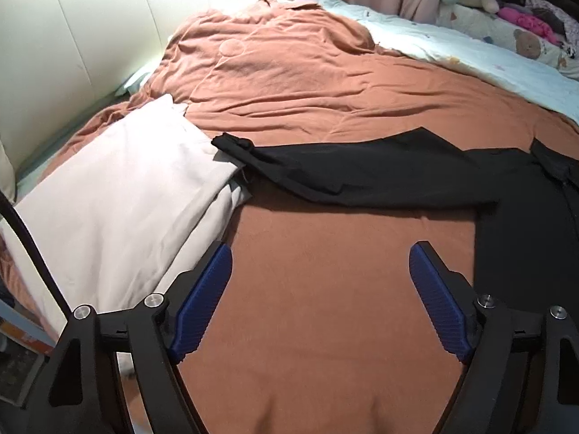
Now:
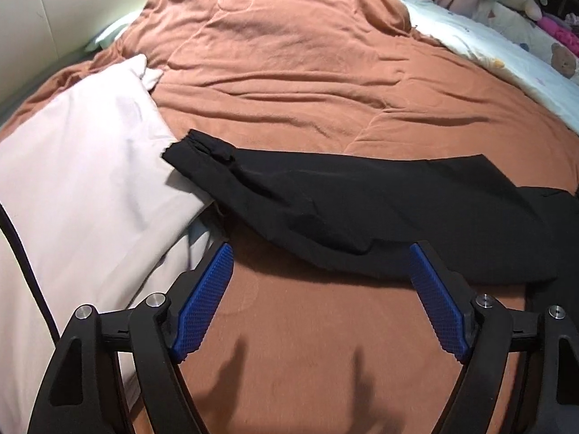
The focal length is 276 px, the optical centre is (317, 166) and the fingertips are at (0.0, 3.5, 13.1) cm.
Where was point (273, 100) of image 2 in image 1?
[269, 115]
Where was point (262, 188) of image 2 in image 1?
[269, 158]
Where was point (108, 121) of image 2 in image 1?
[162, 135]
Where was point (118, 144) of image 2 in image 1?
[174, 147]
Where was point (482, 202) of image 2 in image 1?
[424, 158]
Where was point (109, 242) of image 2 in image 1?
[179, 195]
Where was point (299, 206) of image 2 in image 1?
[291, 165]
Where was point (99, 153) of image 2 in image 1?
[159, 154]
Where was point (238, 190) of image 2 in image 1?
[255, 160]
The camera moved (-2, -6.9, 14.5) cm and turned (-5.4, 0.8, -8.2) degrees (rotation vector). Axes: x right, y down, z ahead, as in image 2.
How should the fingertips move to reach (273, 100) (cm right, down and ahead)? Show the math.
Same point in image 1: (269, 115)
Lens distortion: small
With the camera's turn undone = (269, 115) rotated by (5.4, -0.8, 8.2) degrees = (274, 81)
Disparity in y = 81 - 100 = -19 px
Pixels from centre = 81 - 166 = -85 px
Depth = (focal length * move down - pixels from centre * move ahead) / disparity = (276 * (-6.9) - (-85) * 14.5) / (-19) = (-1904.4 - (-1232.5)) / (-19) = -671.9 / (-19) = 35.4 cm
Right of the camera ~ -5.7 cm
Down from the camera ~ -8.7 cm
Offset = (right, down, depth) - fingertips = (-5.7, -8.7, 35.4) - (0.0, 3.5, 13.1) = (-5.7, -12.2, 22.3) cm
Between the fingers? no
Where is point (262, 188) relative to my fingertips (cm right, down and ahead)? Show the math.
Same point in image 1: (269, 158)
Lens distortion: small
With the camera's turn undone = (269, 158) rotated by (5.4, -0.8, 8.2) degrees = (268, 125)
Disparity in y = 125 - 188 = -63 px
Pixels from centre = 125 - 166 = -41 px
Depth = (focal length * move down - pixels from centre * move ahead) / disparity = (276 * (-6.9) - (-41) * 14.5) / (-63) = (-1904.4 - (-594.5)) / (-63) = -1309.9 / (-63) = 20.8 cm
Right of the camera = (x - centre x) * depth / focal length = (262 - 317) * 20.8 / 276 = -4.1 cm
Down from the camera = (y - centre y) * depth / focal length = (188 - 166) * 20.8 / 276 = 1.7 cm
Offset = (right, down, depth) - fingertips = (-4.1, 1.7, 20.8) - (0.0, 3.5, 13.1) = (-4.1, -1.8, 7.7) cm
Between the fingers? no
